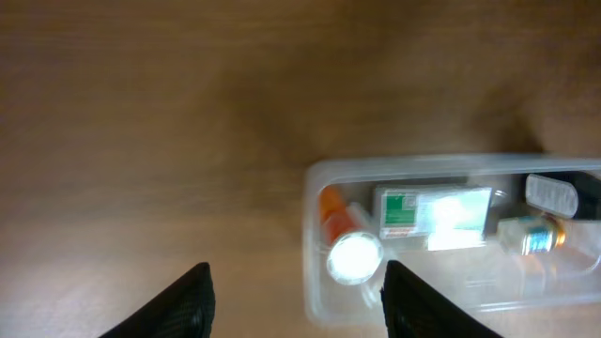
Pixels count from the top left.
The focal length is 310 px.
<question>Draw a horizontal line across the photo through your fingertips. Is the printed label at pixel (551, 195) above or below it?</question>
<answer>Above.</answer>
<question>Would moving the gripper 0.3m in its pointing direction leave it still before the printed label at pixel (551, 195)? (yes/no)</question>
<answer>No.</answer>
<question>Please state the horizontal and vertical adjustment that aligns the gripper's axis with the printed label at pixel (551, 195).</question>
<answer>0.262m right, 0.091m down.</answer>
